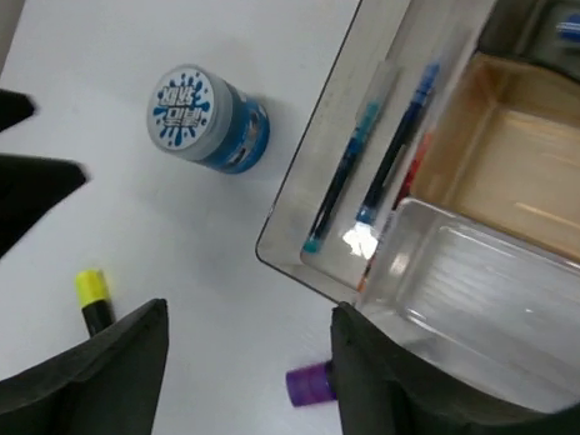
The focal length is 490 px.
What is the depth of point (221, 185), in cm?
40.5
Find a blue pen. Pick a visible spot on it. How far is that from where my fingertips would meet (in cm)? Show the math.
Where the fingertips would meet: at (247, 312), depth: about 14.9 cm
Blue pen: at (383, 83), depth: about 33.6 cm
Forward = object depth - fingertip depth = 33.6 - 14.9 = 18.7 cm
Right of the fingertips: about 8.5 cm
Down from the fingertips: about -13.3 cm
Distance = sqrt(forward^2 + right^2 + down^2) = sqrt(18.7^2 + 8.5^2 + (-13.3)^2) = 24.5 cm
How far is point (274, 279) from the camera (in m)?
0.373
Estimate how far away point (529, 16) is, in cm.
28.7
